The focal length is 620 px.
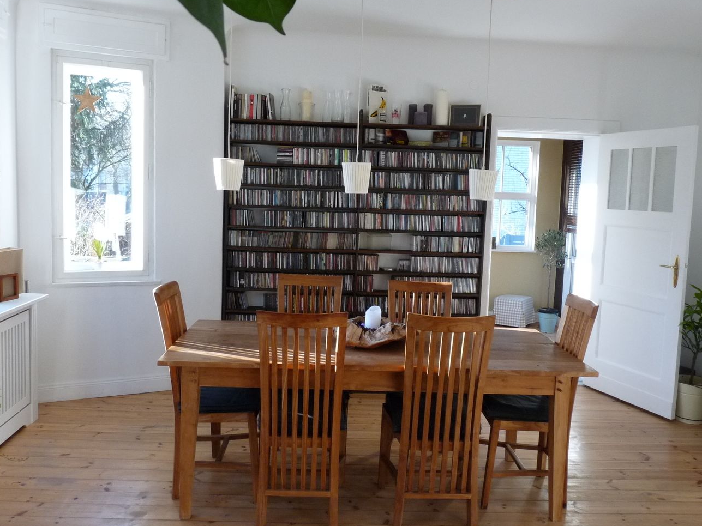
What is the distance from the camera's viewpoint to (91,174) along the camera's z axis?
450 cm

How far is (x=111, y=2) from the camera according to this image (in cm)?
427

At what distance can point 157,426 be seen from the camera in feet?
13.3

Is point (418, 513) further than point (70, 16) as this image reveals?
No

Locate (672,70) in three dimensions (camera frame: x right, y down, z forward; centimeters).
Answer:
(268, -161, 516)

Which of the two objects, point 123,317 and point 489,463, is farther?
point 123,317

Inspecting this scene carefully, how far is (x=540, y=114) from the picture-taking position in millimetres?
5127

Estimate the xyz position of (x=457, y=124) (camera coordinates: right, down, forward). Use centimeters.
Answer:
(86, -112, 502)

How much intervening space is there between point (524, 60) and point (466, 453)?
3.48m

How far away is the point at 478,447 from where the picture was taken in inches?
114

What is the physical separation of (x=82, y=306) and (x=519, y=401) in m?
3.10

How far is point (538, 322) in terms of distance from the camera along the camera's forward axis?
25.3 ft

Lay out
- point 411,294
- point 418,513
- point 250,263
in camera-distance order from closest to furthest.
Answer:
point 418,513 → point 411,294 → point 250,263

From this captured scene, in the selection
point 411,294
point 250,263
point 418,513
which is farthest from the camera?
point 250,263

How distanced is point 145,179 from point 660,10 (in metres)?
3.75

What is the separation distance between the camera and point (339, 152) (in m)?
4.93

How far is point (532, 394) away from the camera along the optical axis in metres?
3.03

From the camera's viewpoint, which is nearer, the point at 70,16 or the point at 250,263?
the point at 70,16

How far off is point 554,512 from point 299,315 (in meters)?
1.60

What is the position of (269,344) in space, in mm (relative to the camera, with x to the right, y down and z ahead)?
(-369, 369, 2825)

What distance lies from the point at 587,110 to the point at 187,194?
331 cm

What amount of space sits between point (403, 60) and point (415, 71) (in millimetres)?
127

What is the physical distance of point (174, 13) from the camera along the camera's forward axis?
14.8 ft
